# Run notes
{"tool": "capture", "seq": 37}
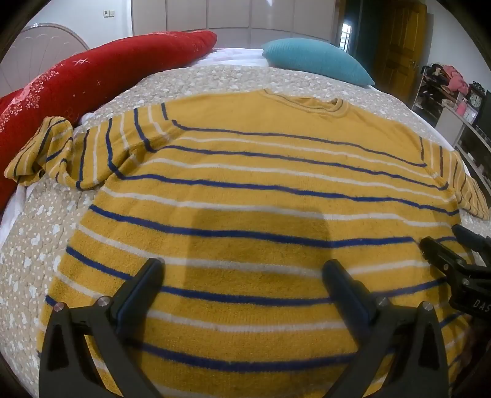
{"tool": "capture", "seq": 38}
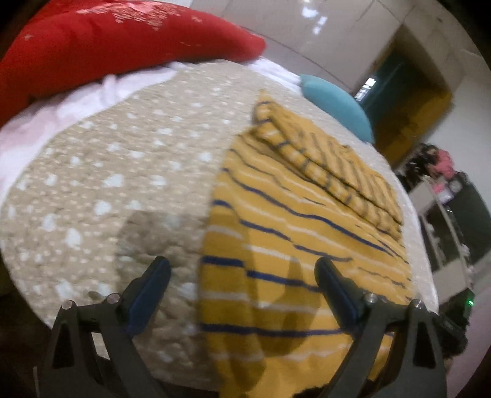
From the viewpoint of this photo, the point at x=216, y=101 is twenty-nine centimetres away.
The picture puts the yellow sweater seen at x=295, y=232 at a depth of seventeen centimetres.
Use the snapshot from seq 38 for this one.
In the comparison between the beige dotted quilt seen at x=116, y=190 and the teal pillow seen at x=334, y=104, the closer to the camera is the beige dotted quilt.
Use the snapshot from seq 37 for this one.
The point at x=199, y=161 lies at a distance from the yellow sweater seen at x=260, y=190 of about six centimetres.
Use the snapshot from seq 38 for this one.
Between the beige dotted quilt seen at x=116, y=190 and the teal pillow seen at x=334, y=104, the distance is eighty-eight centimetres.
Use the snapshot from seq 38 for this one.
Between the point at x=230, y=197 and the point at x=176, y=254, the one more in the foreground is the point at x=176, y=254.
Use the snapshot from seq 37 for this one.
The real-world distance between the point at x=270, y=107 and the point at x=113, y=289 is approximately twenty-seven centimetres.
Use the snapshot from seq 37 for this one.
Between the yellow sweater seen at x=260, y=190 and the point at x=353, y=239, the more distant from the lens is the yellow sweater seen at x=260, y=190.
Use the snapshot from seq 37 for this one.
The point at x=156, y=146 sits seventeen centimetres from the camera.
